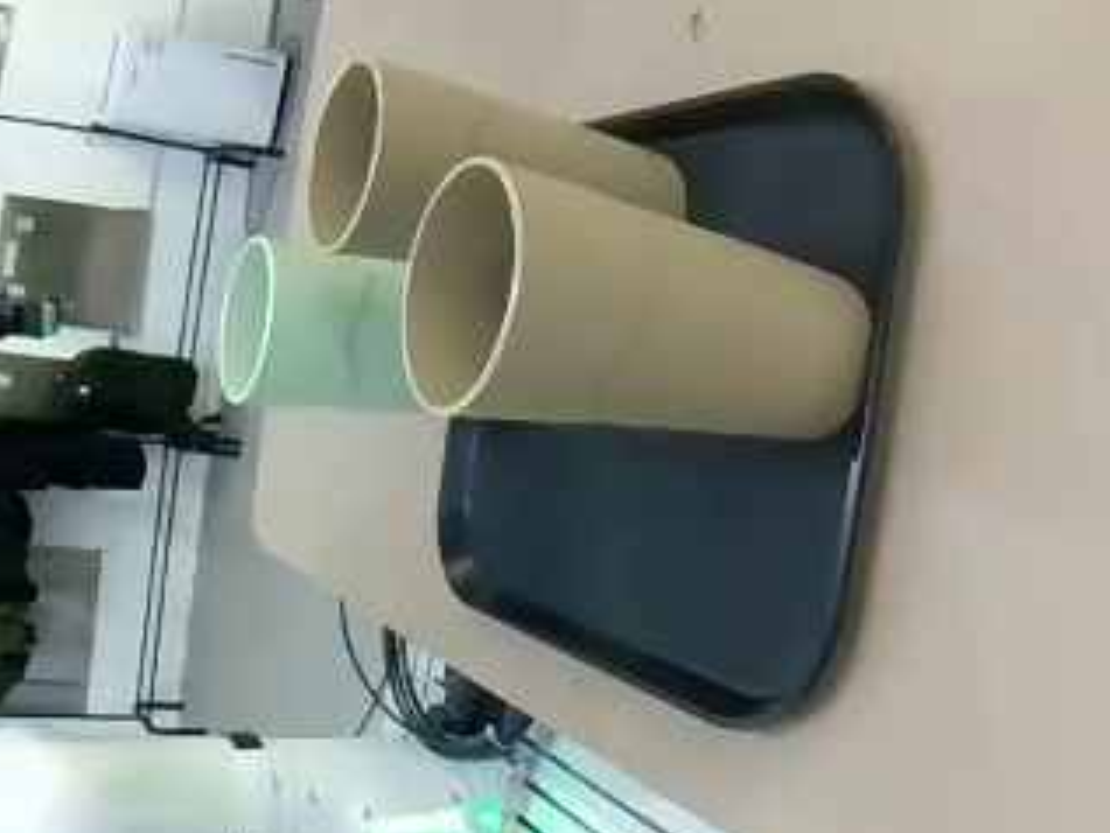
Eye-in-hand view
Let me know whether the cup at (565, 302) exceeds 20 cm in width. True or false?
False.
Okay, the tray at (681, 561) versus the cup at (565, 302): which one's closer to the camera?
The cup.
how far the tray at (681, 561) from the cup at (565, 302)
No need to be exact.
Around 20 cm.
